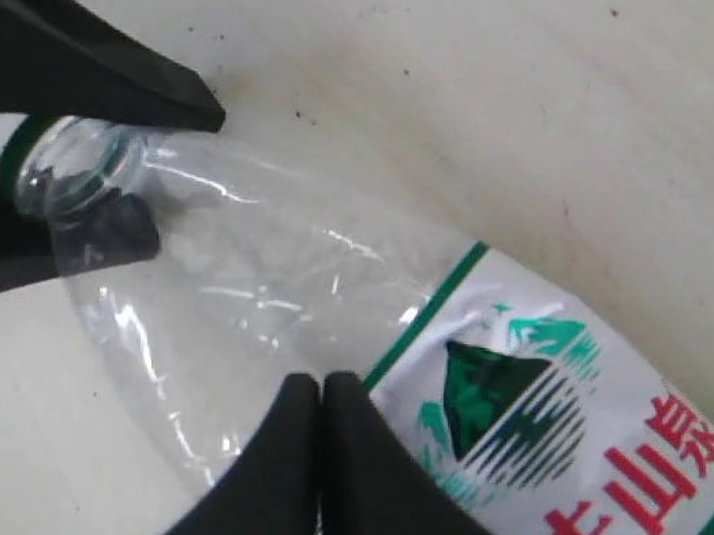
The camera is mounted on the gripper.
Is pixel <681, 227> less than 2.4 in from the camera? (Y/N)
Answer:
N
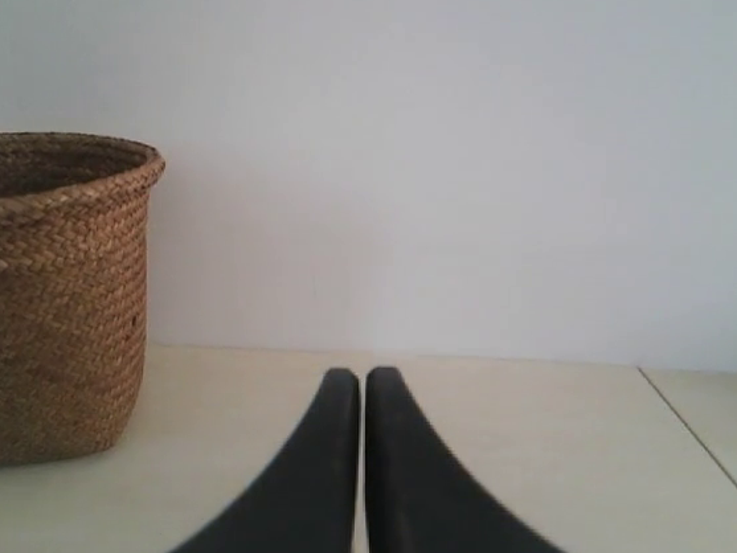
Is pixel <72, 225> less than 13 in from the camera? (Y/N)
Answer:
N
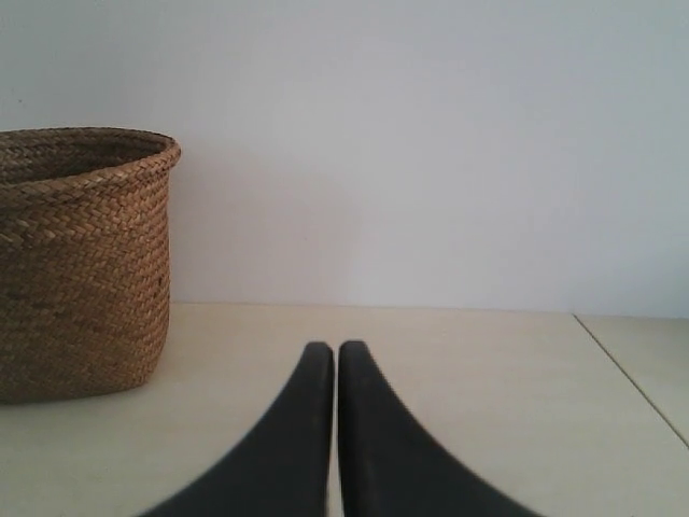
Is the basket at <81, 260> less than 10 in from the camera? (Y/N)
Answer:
N
